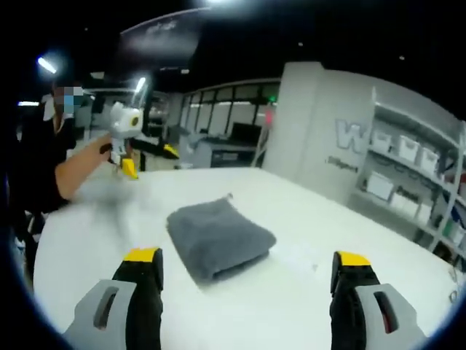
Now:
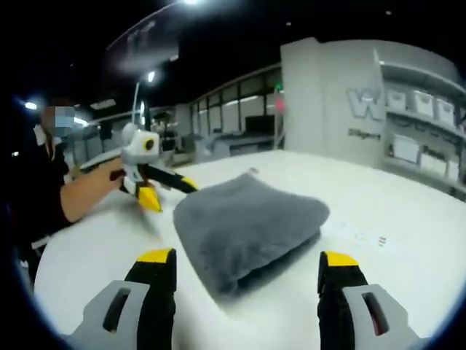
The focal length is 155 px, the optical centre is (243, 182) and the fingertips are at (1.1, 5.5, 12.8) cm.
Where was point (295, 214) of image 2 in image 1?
[253, 238]
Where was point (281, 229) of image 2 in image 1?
[242, 247]
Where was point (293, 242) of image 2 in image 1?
[247, 257]
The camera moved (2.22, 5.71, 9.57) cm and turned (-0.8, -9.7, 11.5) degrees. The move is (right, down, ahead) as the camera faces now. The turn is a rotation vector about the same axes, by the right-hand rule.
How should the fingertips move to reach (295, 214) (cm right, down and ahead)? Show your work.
Same point in image 1: (253, 238)
Lens distortion: too large to triangulate
Estimated depth: about 17.4 cm
Right of the camera: about 6.3 cm
Down from the camera: about 3.8 cm
From the fingertips = (right, down, depth) - fingertips = (6.3, 3.8, 17.4) - (1.1, 5.5, 12.8) = (5.2, -1.7, 4.6) cm
If I closed now, would that point be between the fingertips? no
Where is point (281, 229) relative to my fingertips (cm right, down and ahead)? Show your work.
Same point in image 1: (242, 247)
Lens distortion: too large to triangulate
Estimated depth: about 15.7 cm
Right of the camera: about 4.1 cm
Down from the camera: about 5.0 cm
From the fingertips = (right, down, depth) - fingertips = (4.1, 5.0, 15.7) - (1.1, 5.5, 12.8) = (3.0, -0.5, 2.9) cm
If I closed now, would that point be between the fingertips? no
